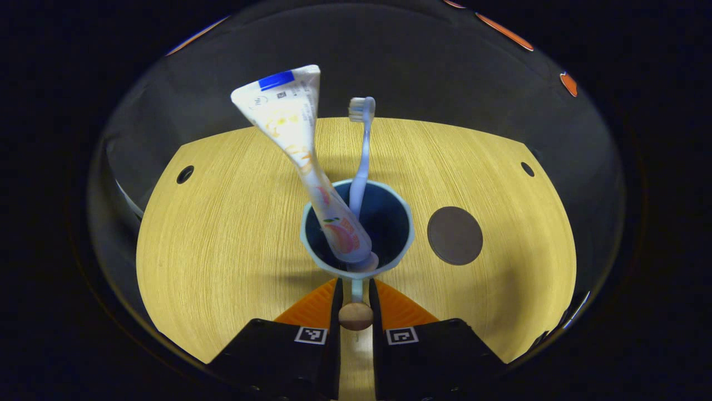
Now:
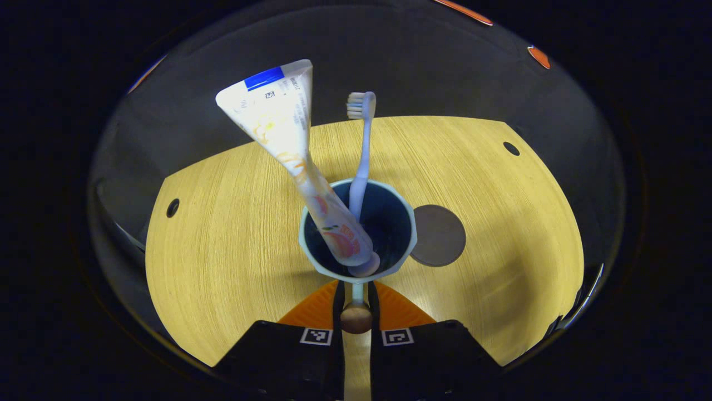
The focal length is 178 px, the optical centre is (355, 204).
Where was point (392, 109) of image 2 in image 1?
[424, 114]
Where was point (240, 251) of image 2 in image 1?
[252, 224]
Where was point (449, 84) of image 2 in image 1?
[480, 98]
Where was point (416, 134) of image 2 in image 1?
[443, 141]
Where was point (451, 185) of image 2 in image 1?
[469, 193]
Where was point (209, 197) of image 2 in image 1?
[231, 170]
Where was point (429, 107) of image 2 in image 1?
[459, 117]
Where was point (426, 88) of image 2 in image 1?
[459, 99]
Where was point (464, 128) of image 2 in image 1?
[488, 142]
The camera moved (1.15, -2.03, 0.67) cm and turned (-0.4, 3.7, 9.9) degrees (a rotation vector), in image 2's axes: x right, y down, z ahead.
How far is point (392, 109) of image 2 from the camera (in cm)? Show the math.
In image 1: (424, 114)
Lens distortion: too large to triangulate
Depth ≈ 33.5 cm
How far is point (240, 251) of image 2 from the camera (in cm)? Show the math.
In image 1: (252, 224)
Lens distortion: too large to triangulate
Depth ≈ 22.5 cm
